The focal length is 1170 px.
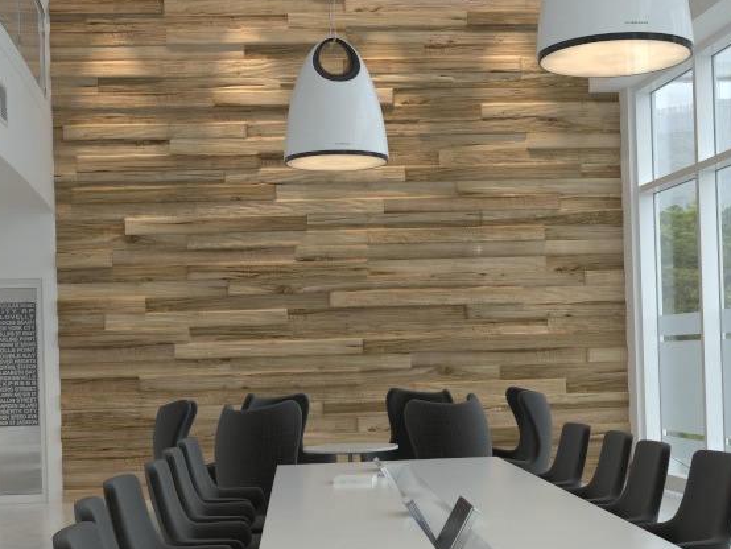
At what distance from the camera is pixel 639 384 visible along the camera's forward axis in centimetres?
1247

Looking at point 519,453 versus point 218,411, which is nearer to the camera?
point 519,453

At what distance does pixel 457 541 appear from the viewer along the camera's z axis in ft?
15.4

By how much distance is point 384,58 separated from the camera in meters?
12.9

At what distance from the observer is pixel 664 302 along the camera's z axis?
483 inches

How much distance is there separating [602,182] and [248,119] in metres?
3.92

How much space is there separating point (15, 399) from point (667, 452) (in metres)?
8.81

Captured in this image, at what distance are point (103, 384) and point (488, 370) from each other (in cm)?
414

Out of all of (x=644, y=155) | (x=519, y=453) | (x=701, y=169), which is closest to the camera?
(x=519, y=453)

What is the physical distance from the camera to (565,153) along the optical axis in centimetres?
1288

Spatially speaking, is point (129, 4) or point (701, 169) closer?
point (701, 169)

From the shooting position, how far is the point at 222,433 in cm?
852

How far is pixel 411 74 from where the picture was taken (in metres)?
12.9

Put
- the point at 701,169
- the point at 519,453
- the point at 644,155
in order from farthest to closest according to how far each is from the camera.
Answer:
the point at 644,155
the point at 701,169
the point at 519,453

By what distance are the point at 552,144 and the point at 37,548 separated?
6.84 m

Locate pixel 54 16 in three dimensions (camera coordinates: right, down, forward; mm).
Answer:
(-3303, -2739, 12891)

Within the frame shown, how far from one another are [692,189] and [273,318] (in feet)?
15.0

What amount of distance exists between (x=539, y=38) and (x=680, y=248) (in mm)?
5826

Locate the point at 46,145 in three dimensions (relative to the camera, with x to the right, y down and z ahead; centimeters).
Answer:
(-324, -130, 1225)

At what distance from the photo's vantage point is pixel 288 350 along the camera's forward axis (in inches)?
498

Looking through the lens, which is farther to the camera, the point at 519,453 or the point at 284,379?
the point at 284,379

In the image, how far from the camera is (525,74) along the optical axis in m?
12.9

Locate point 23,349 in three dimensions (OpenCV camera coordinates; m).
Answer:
(-3.67, 0.81, 12.76)
